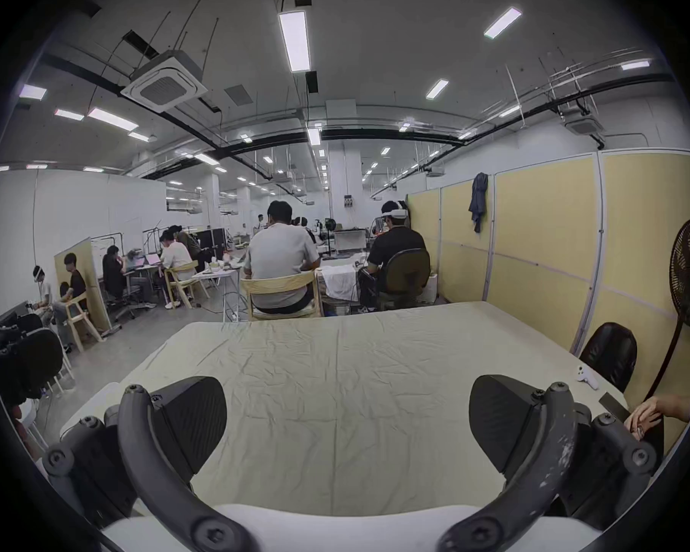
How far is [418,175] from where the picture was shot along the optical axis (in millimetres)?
3215

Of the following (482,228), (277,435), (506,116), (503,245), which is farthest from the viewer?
(506,116)

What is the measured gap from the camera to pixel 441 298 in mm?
2494

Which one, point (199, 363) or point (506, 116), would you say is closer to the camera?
point (199, 363)

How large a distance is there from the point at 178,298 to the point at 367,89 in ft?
23.871

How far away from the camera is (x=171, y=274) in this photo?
109.03 inches

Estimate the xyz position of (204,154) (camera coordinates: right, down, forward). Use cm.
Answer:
(-397.5, -337.4, 458.3)

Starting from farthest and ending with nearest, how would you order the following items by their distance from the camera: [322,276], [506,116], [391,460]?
[506,116]
[322,276]
[391,460]

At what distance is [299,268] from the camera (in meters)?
1.440

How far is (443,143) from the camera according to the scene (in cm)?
564.8

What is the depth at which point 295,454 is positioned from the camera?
0.423 meters

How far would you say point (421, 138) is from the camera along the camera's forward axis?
5.540m

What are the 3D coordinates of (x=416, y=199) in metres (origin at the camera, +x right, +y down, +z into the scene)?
(1.073, -1.157, 3.005)

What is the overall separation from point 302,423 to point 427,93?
7.981 metres

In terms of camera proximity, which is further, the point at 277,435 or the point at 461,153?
the point at 461,153

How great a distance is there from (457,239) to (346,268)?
1252 millimetres

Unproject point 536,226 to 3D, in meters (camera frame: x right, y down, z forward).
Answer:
(1.248, -0.321, 1.014)

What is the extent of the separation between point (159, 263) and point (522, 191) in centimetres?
456.3

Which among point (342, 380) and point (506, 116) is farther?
point (506, 116)

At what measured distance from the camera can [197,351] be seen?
0.883m

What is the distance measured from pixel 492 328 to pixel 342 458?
2.999ft

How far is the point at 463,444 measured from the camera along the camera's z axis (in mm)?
385

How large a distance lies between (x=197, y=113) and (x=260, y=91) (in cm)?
215.1
